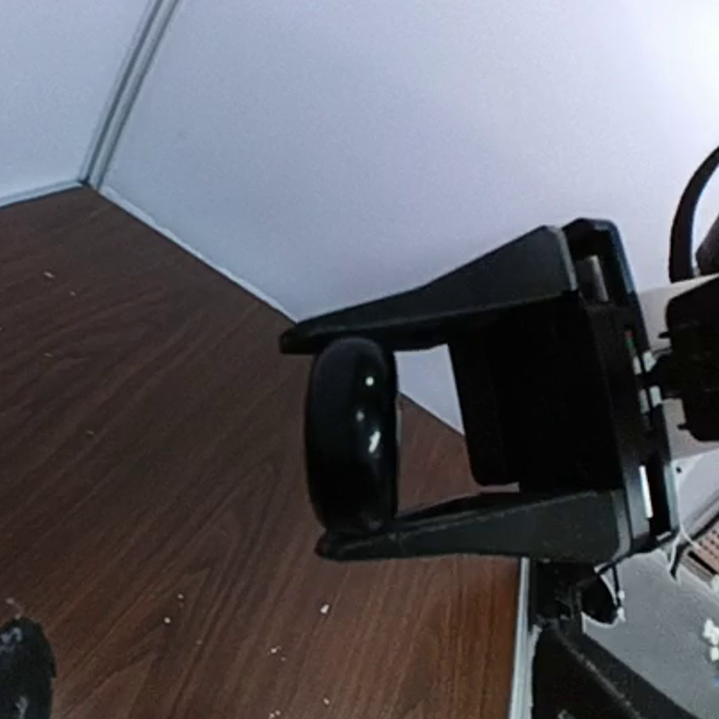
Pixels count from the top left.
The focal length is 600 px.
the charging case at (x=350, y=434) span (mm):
45
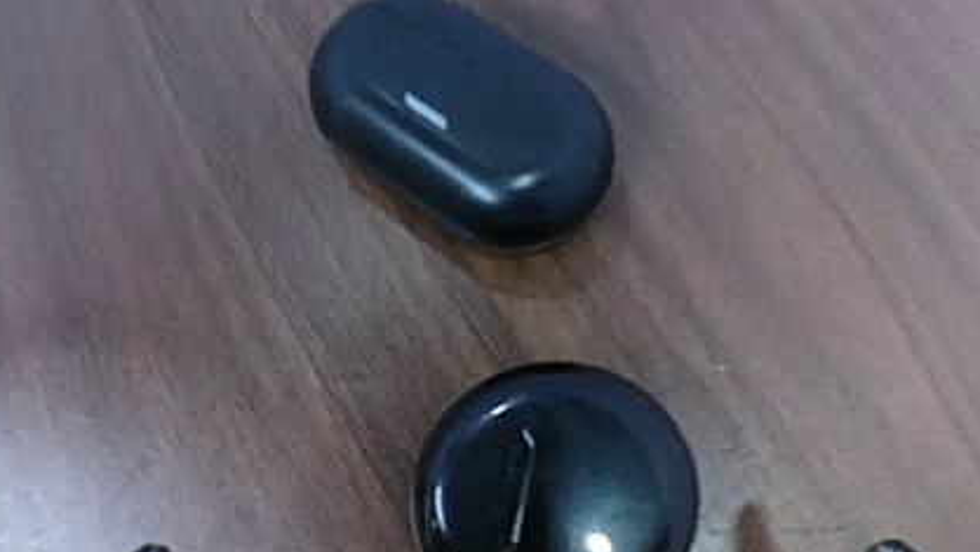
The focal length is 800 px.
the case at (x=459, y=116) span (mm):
64
